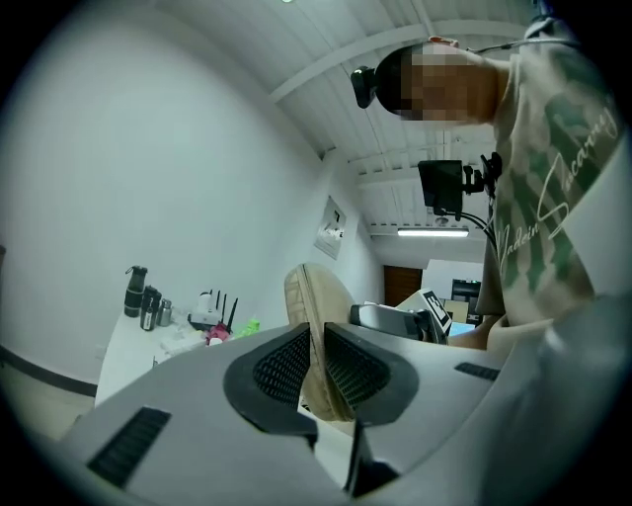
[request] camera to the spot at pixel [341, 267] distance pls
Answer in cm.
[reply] 184.3 centimetres
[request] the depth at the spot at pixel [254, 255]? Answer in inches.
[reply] 44.6 inches
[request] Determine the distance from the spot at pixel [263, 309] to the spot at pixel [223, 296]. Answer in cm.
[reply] 35.1 centimetres
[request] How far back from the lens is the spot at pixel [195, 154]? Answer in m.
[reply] 0.709 metres
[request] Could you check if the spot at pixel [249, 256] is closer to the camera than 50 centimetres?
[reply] nope
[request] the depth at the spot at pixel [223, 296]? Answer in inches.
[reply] 37.4 inches
